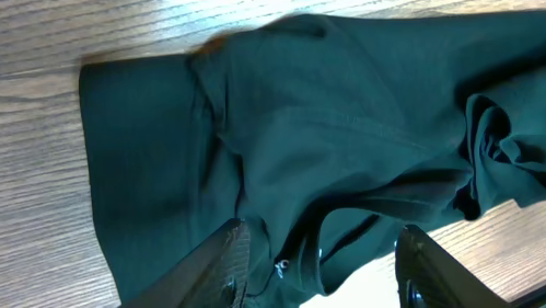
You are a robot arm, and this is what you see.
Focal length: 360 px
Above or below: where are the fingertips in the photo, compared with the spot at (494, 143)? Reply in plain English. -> In the photo, the fingertips are below the spot at (494, 143).
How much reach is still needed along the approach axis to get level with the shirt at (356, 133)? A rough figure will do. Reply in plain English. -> Depth-wise, along the approach, the shirt at (356, 133) lies in front of the fingers by 13 cm.
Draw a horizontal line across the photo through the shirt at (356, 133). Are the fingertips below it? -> Yes.
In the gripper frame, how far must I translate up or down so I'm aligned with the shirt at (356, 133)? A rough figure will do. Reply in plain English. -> The gripper's vertical error to the shirt at (356, 133), expressed in its own frame, is 4 cm down.
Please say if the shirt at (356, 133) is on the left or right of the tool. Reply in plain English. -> Relative to the end effector, the shirt at (356, 133) falls on the right.
